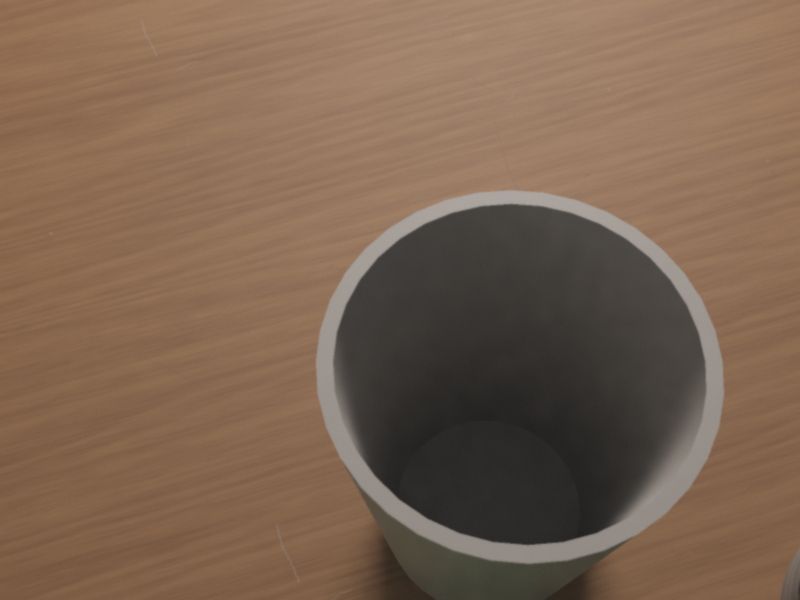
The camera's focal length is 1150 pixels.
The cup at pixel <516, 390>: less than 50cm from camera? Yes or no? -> Yes
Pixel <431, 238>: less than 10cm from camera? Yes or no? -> No
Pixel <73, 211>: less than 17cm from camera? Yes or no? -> No
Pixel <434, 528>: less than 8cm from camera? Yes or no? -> No
